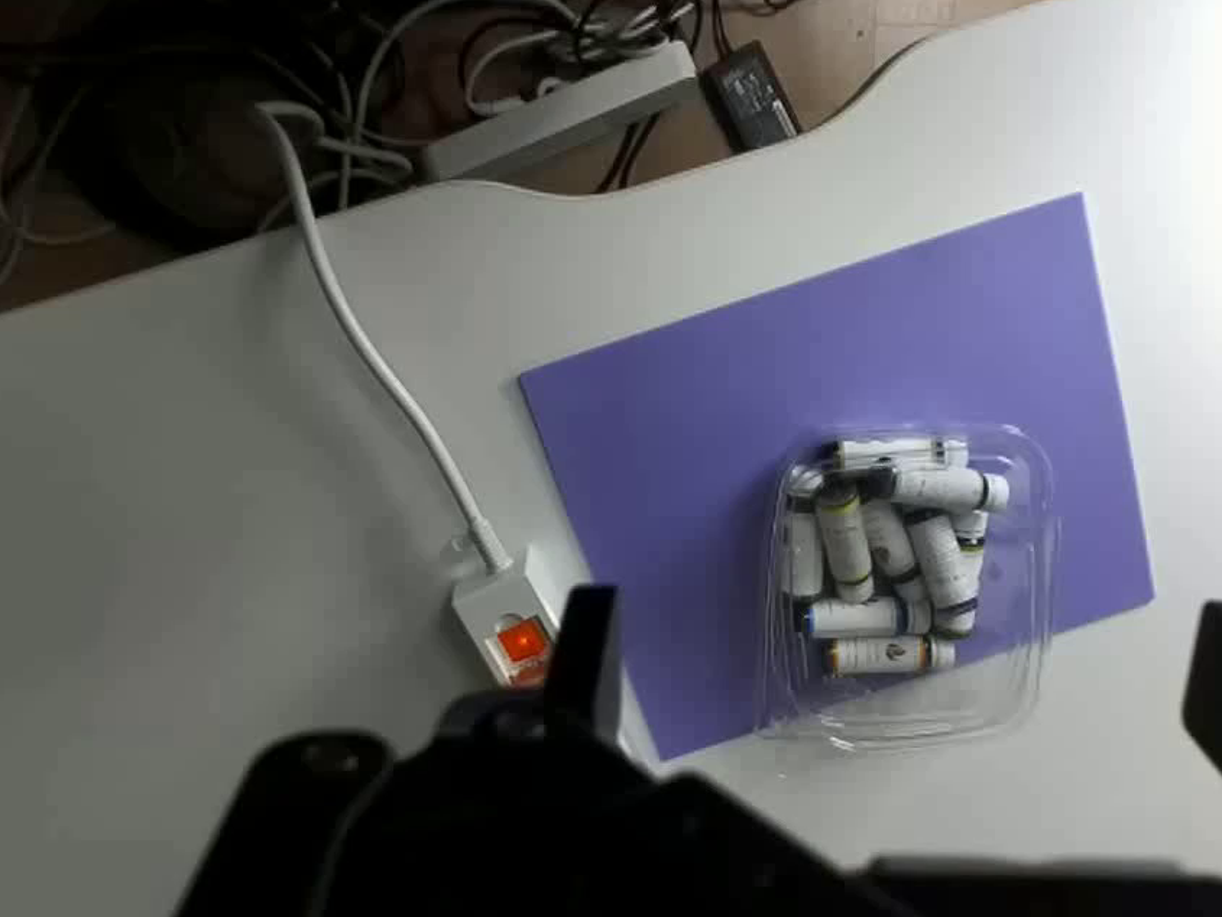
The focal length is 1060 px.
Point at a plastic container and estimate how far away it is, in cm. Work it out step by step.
Position in the image: (838, 702)
Endpoints: (764, 587), (1052, 587)
Size in the image = 1052 - 764 = 288 px
Actual size ~ 18.1 cm
Distance = focal length * actual size / size in the image = 1060 * 18.1 / 288 = 66.6 cm
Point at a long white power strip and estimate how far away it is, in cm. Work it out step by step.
Position in the image: (638, 87)
Endpoints: (427, 176), (693, 64)
Size in the image = sqrt((693 - 427)**2 + (176 - 64)**2) = 289 px
Actual size ~ 30.7 cm
Distance = focal length * actual size / size in the image = 1060 * 30.7 / 289 = 112.6 cm
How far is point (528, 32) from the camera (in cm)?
118.1
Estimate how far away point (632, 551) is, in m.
0.62
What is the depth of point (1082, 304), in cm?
60.5
